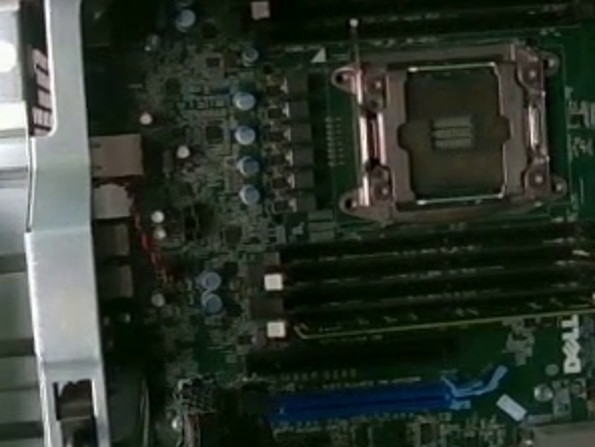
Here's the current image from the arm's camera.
Estimate the distance between the camera and the spot at pixel <387, 267>.
=> 0.360 meters
distance camera the spot at pixel <241, 139>
=> 0.341 meters
Could you estimate how far the spot at pixel <559, 221> is from the camera?
=> 0.375 meters
What depth would a depth sensor at the camera report for the spot at pixel <319, 45>?
=> 0.349 meters
Distance, the spot at pixel <449, 147> to the spot at pixel <529, 267>?
=> 0.065 meters
The spot at pixel <529, 267>: less than 0.2 meters from camera?
=> no
Work out how far the spot at pixel <449, 147> is from the camera's viewpoint.
=> 0.360 meters
Measure the spot at pixel <559, 221> to the spot at pixel <319, 45>, straight line.
=> 0.134 meters
